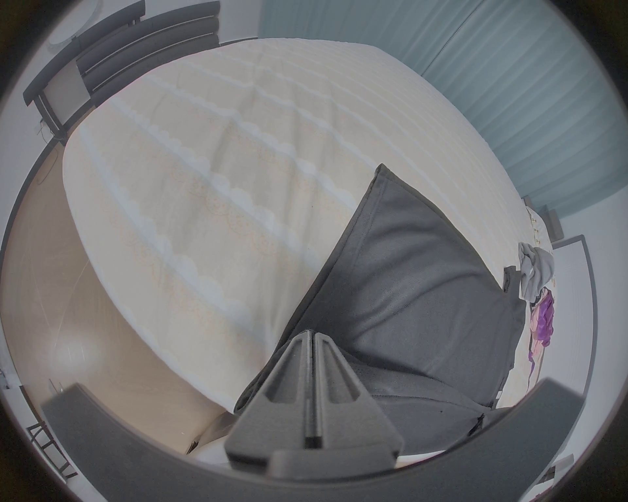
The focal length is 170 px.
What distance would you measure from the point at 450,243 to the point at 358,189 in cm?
16.0

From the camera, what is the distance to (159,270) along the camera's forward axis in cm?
11.3

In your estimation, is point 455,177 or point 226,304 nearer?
point 226,304

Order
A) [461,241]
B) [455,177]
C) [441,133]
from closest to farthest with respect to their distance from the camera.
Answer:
[461,241] < [455,177] < [441,133]

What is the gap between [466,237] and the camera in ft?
0.779

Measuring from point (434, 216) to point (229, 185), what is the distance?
10.08 inches

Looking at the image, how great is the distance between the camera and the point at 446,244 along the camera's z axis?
0.204 m

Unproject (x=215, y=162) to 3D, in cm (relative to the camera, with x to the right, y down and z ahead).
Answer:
(-9.9, -9.0, 14.6)

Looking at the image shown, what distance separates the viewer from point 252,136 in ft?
0.543

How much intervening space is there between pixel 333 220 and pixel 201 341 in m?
0.161

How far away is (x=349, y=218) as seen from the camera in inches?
6.87

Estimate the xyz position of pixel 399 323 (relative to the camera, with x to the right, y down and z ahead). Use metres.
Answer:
(0.088, 0.073, 0.155)

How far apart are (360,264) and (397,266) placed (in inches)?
1.83

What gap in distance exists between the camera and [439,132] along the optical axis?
0.329 m

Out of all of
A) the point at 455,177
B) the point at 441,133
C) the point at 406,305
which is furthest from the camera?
the point at 441,133

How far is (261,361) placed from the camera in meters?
0.121

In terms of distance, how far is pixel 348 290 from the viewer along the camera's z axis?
149mm

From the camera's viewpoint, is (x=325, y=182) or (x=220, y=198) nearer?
(x=220, y=198)

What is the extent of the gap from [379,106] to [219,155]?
0.321 m

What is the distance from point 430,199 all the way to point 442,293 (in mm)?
142

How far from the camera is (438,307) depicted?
17.5cm

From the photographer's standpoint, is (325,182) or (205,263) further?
(325,182)

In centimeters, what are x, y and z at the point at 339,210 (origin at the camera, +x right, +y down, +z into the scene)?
(2.7, -4.2, 17.3)
